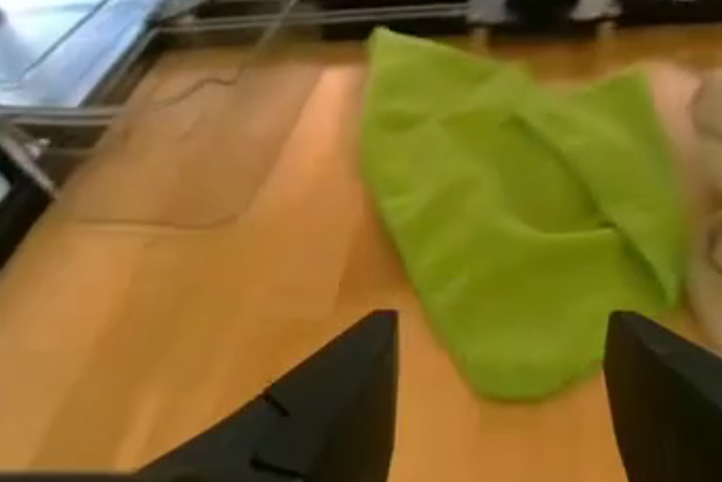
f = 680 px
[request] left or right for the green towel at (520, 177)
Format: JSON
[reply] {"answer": "right"}
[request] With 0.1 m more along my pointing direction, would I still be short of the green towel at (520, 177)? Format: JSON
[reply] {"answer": true}
